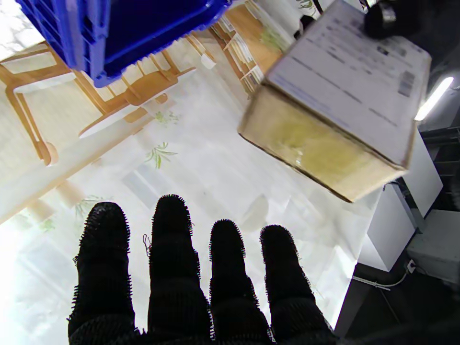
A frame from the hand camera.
width of the package in scene - 3.1 inches.
sensor-to-package distance - 4.9 inches.
